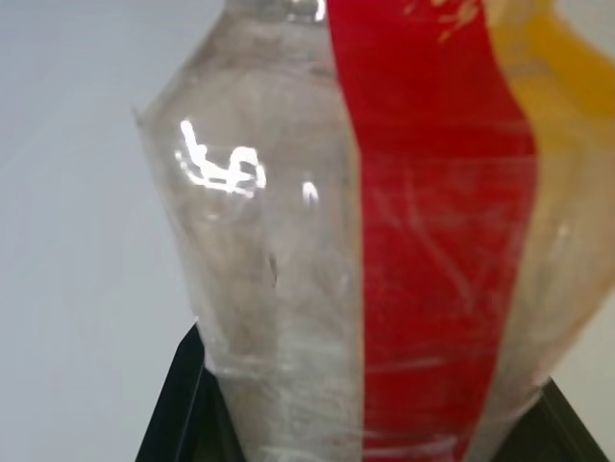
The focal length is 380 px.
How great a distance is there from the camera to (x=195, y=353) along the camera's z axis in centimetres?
6.8

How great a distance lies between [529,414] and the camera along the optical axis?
66 mm

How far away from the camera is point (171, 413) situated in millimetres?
60

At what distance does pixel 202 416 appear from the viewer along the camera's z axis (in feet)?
0.203

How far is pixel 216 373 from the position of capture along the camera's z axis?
0.225 ft
